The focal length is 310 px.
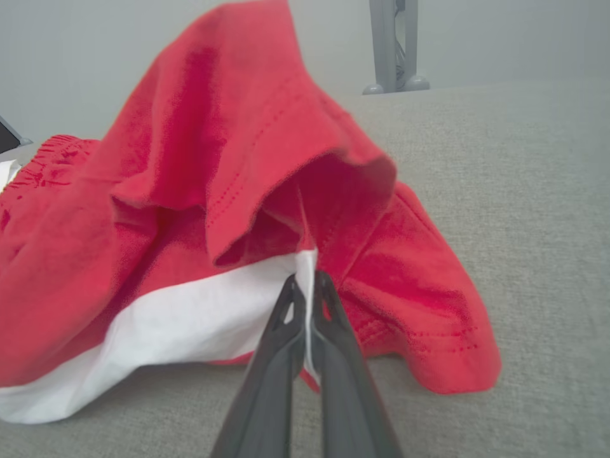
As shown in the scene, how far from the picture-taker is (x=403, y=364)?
4.92 inches

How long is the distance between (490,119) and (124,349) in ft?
0.851

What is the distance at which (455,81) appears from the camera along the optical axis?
522mm

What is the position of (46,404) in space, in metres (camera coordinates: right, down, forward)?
(-0.112, 0.076, 0.130)

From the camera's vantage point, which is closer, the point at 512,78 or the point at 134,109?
the point at 134,109

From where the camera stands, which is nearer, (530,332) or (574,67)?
(530,332)

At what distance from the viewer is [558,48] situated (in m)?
0.448

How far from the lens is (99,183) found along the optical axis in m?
0.102

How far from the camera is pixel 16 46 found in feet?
2.016

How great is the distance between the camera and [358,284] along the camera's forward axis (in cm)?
11.3

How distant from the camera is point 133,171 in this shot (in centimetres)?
10.1

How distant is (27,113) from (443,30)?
0.955 meters

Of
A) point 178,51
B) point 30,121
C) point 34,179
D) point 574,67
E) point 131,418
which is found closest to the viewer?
point 178,51

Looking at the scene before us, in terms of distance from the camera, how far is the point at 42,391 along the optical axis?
12.7 centimetres

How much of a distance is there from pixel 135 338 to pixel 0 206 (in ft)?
0.404

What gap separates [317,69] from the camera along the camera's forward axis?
0.540 metres

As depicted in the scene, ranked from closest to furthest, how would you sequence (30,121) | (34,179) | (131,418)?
1. (131,418)
2. (34,179)
3. (30,121)

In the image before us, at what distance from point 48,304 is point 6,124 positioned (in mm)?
1041

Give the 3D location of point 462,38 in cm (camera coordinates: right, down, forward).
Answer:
(23.8, -28.8, 47.0)

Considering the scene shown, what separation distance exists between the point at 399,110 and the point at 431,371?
0.218 m

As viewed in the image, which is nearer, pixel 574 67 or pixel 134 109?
pixel 134 109

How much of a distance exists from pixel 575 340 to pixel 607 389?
1.8cm

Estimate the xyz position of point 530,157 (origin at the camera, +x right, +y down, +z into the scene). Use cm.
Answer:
(13.6, -4.3, 19.0)
